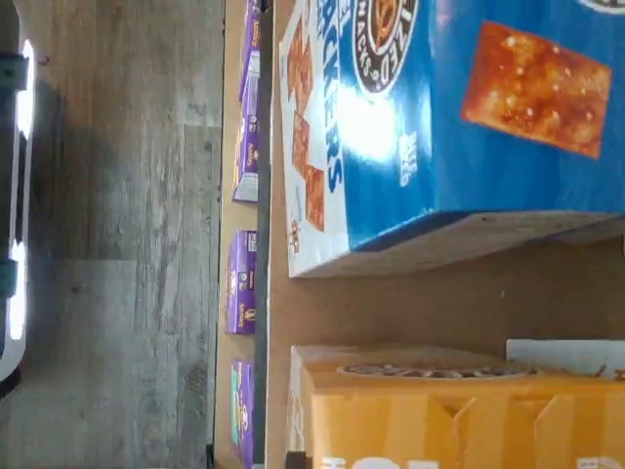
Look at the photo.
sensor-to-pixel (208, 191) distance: 41.8 inches
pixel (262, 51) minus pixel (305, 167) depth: 5.3 inches
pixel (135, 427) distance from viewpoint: 38.6 inches
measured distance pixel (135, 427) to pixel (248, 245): 16.3 inches
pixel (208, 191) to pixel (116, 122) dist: 7.8 inches
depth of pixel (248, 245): 31.0 inches
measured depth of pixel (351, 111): 8.1 inches
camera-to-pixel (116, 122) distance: 41.1 inches
